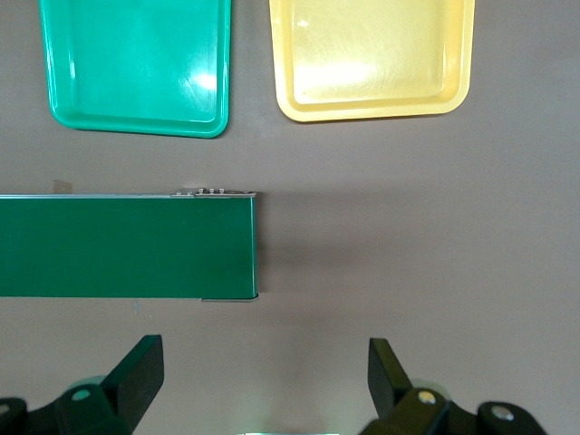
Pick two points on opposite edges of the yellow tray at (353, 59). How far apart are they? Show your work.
True size ≈ 26.4 cm
Edge pixels: (275, 60), (470, 60)
Size in the image = 470 − 275 = 195 px
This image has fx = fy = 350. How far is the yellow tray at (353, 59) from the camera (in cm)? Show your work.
Distance = focal length × true size / size in the image = 350 × 26.4 / 195 = 47.4 cm
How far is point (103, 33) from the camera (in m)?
0.486
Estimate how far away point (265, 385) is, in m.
0.628
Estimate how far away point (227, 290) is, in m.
0.508
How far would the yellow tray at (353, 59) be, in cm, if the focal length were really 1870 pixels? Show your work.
Distance = focal length × true size / size in the image = 1870 × 26.4 / 195 = 253.2 cm
